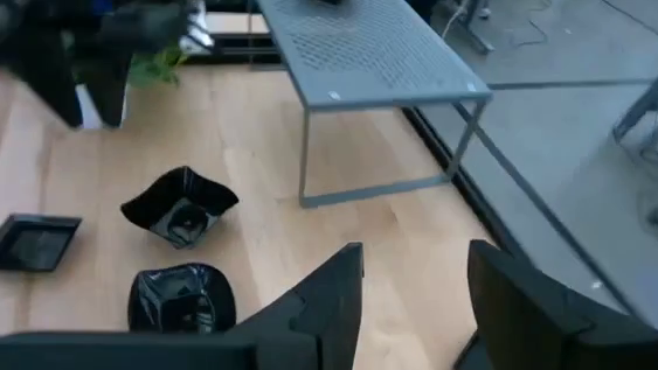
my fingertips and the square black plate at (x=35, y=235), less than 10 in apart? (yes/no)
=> no
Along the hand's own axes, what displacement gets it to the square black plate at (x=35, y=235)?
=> left by 13.4 in, down by 4.4 in and forward by 9.0 in
